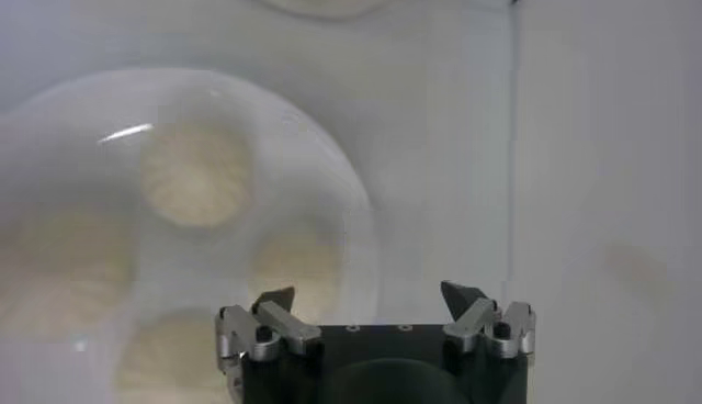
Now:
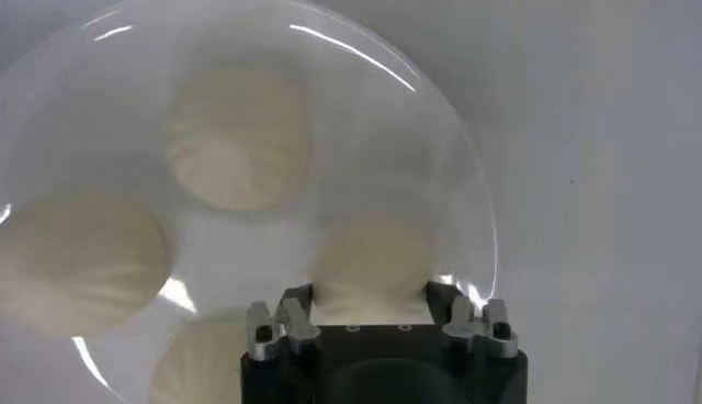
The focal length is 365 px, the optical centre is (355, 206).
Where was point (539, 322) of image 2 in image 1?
[406, 306]
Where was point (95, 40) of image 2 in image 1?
[80, 96]
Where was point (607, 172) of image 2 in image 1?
[439, 203]
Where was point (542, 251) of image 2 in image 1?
[405, 256]
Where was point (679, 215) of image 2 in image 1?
[481, 230]
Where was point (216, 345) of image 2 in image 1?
[171, 339]
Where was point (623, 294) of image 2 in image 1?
[456, 284]
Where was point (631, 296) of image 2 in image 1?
[460, 285]
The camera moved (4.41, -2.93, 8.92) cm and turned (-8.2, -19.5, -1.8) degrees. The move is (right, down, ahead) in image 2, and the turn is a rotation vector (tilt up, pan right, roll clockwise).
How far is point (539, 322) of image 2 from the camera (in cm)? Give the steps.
Same point in image 1: (406, 306)
Lens distortion: small
With the camera's turn undone = (406, 306) rotated by (8.2, 19.5, 1.8) degrees = (538, 263)
Disparity in y = 263 − 322 = -59 px
Pixels from centre = 263 − 206 = 57 px
Depth = (focal length × move down − pixels from centre × move ahead) ÷ disparity = (365 × (-2.93) − 57 × 8.92) ÷ (-59) = (-1069.45 − 508.44) ÷ (-59) = -1577.89 ÷ (-59) = 26.7 cm
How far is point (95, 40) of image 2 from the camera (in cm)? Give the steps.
Same point in image 1: (80, 96)
Lens distortion: small
With the camera's turn undone = (80, 96) rotated by (8.2, 19.5, 1.8) degrees = (235, 54)
Disparity in x = 235 − 95 = 140 px
Pixels from centre = 235 − 355 = -120 px
Depth = (focal length × move right − pixels from centre × move ahead) ÷ disparity = (365 × 4.41 − (-120) × 8.92) ÷ 140 = (1609.65 − (-1070.4)) ÷ 140 = 2680.05 ÷ 140 = 19.1 cm
